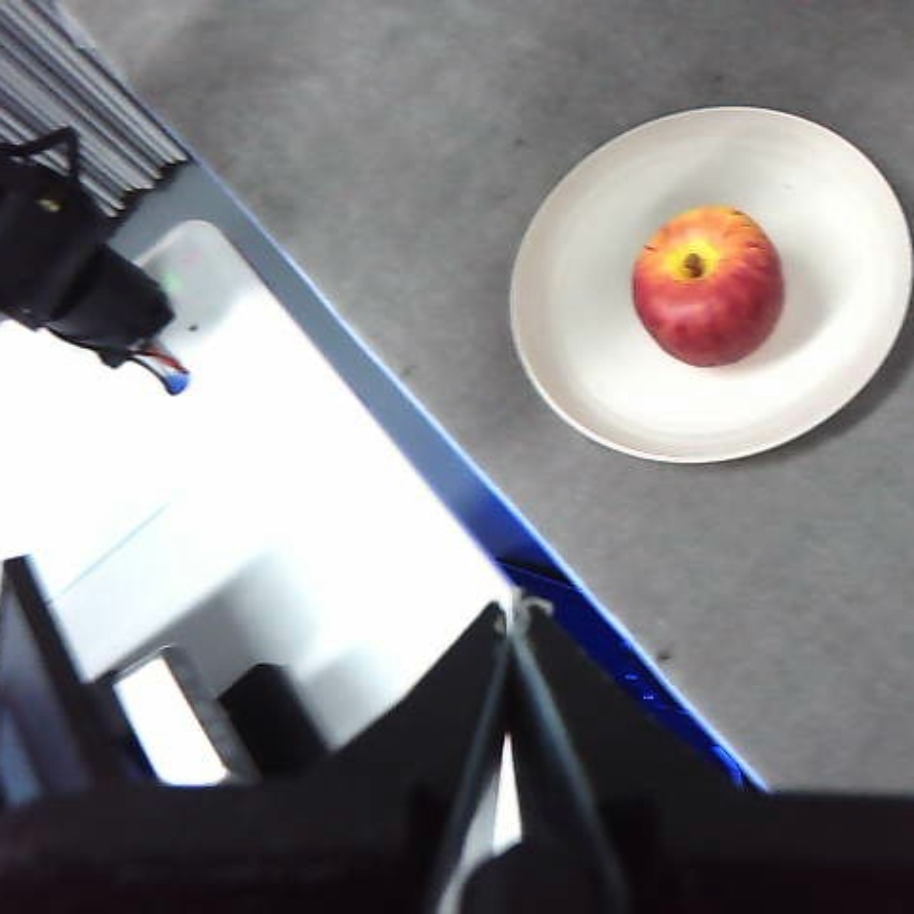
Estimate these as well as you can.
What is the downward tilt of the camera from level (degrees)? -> 63
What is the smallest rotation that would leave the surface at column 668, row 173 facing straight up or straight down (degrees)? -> 21
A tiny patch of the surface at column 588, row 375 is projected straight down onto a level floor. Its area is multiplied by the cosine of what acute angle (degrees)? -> 14
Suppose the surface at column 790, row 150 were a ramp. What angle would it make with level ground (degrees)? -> 30
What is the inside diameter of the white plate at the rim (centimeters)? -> 18.6
